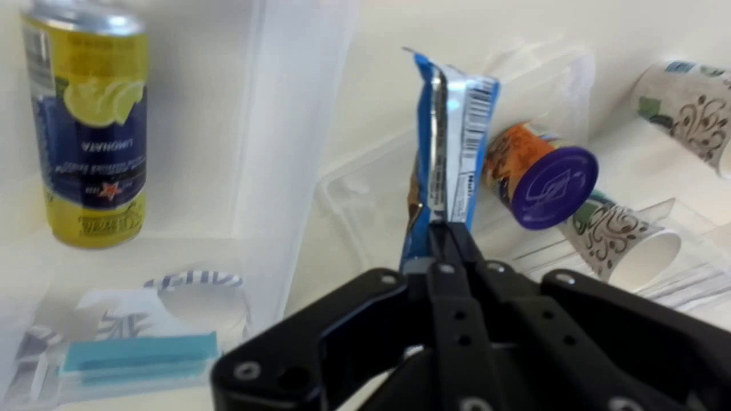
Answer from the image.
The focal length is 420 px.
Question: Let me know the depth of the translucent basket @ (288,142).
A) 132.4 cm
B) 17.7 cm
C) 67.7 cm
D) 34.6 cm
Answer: D

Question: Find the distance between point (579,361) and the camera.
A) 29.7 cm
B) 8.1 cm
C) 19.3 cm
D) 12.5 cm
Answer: B

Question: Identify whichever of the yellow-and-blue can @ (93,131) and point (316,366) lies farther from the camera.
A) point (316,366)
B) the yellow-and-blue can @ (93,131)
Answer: B

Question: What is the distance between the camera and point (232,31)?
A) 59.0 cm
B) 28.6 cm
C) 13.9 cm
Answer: B

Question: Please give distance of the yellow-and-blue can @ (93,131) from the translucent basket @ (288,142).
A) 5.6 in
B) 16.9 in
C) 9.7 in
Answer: A

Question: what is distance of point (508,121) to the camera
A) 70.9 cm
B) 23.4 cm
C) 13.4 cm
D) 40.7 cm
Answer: D

